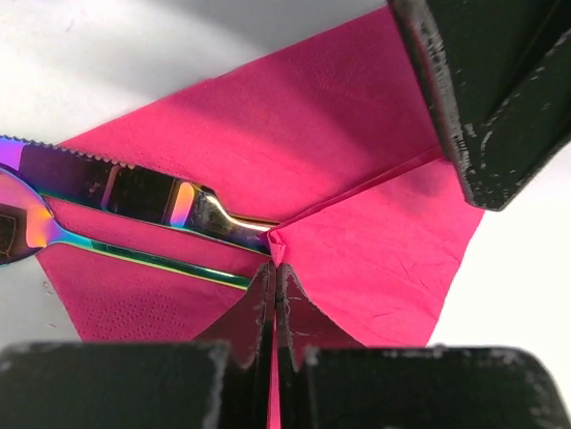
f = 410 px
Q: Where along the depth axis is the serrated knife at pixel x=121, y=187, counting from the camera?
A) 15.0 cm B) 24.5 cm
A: A)
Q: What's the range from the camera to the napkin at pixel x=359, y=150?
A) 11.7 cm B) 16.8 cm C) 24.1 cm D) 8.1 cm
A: B)
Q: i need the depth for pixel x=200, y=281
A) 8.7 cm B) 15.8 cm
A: B)
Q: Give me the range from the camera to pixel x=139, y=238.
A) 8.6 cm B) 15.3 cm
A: B)
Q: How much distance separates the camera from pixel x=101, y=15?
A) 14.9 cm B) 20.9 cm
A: A)
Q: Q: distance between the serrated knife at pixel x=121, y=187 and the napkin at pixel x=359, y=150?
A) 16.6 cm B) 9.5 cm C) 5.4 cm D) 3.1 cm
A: B)
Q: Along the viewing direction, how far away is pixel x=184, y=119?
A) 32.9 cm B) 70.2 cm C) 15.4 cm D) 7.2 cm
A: C)
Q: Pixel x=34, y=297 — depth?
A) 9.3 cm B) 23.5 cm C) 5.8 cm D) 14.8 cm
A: D)
